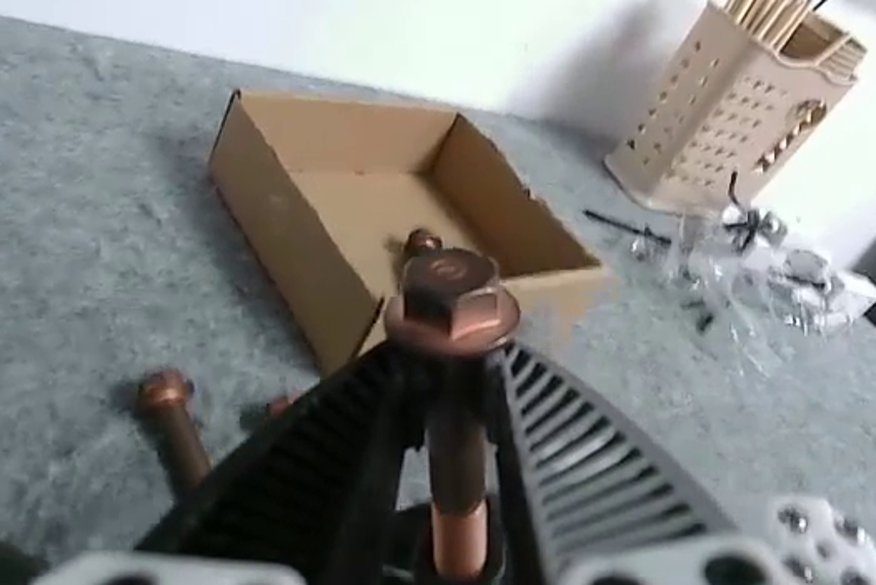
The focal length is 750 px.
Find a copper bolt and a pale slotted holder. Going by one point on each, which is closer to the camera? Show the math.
Copper bolt: at (167, 392), depth: about 25.8 cm
Pale slotted holder: at (733, 100), depth: about 58.3 cm
Compare the depths: 25.8 < 58.3
Closer to the camera: copper bolt
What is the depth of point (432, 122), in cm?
45.6
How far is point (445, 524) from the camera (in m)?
0.136
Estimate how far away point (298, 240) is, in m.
0.326
